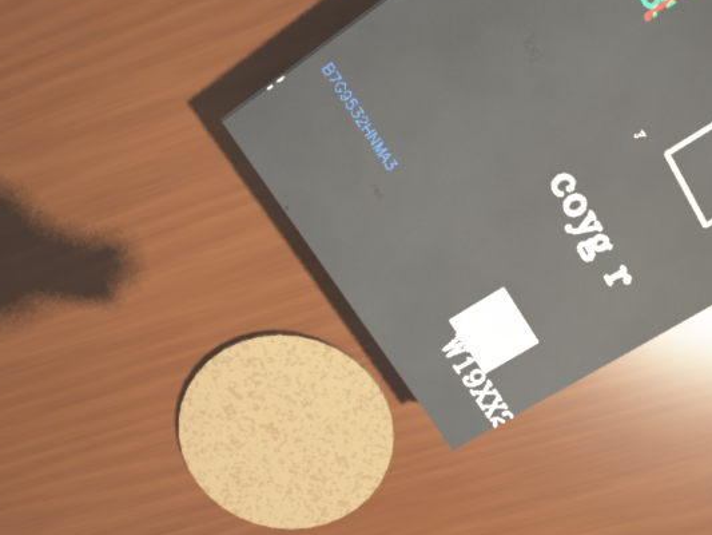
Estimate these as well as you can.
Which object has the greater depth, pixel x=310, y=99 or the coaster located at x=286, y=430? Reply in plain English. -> The coaster located at x=286, y=430, I'd say.
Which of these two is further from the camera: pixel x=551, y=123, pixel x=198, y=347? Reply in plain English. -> I'd go with pixel x=198, y=347.
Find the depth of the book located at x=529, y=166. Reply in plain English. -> I'd say 19.5 cm.
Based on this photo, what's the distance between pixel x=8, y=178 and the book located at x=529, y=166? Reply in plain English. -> It's about 19.6 cm.
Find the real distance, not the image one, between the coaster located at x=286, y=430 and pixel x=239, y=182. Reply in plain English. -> The distance is about 10.5 cm.
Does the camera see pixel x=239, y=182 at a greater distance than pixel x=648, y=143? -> yes
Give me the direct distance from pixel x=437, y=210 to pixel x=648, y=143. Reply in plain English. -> About 7.0 cm.
